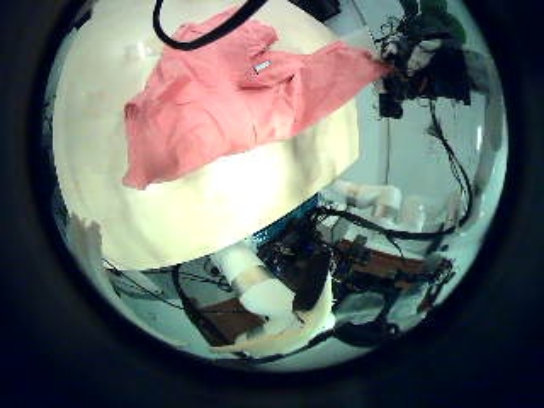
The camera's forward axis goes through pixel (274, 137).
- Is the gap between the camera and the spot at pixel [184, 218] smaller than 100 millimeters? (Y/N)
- N.
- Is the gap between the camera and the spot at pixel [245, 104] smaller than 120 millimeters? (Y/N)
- N.
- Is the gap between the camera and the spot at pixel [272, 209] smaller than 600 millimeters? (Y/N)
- Y.
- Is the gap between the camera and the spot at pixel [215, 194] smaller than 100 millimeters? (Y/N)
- N.
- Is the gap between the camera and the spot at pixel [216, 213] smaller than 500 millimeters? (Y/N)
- Y.
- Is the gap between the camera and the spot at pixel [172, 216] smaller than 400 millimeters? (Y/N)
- Y.
